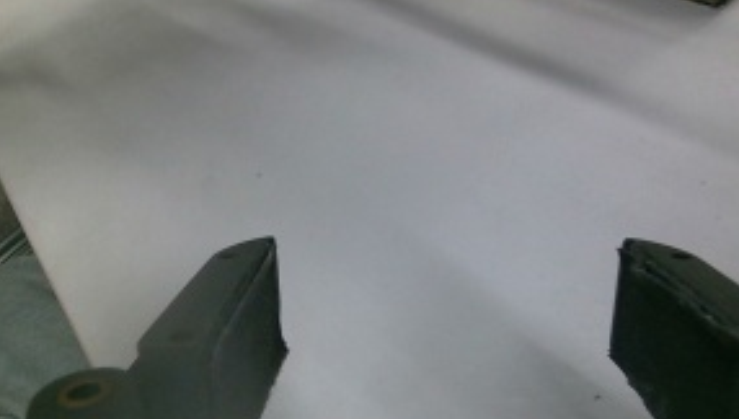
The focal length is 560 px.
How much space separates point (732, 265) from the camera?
13.5 centimetres

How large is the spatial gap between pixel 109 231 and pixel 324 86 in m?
0.096

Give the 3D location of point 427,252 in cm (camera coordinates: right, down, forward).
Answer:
(1.7, 1.3, 16.4)

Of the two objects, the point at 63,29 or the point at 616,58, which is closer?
the point at 616,58

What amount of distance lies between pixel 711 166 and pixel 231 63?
0.190m

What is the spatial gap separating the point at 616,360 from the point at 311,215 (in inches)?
4.33

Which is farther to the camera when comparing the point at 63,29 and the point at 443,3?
the point at 63,29

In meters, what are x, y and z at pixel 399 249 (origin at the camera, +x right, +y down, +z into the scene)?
(0.009, 0.012, 0.167)

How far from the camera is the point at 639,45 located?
186 mm

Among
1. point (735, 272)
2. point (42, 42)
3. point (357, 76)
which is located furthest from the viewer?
point (42, 42)

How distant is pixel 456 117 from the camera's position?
19.1cm

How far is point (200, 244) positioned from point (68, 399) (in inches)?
5.15

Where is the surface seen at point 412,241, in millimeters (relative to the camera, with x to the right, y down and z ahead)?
(13, 10, 167)

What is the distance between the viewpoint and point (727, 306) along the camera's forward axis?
0.070 meters

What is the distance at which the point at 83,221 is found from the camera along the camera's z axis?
218mm

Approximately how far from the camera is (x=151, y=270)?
19.3 centimetres

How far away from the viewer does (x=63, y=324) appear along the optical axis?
293 mm

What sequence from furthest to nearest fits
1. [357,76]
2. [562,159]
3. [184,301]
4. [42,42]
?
[42,42] → [357,76] → [562,159] → [184,301]

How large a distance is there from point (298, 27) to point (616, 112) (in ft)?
0.465

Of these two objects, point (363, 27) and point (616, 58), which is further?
point (363, 27)

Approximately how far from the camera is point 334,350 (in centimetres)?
15.4

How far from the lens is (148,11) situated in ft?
0.980

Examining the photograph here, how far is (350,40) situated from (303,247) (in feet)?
0.324
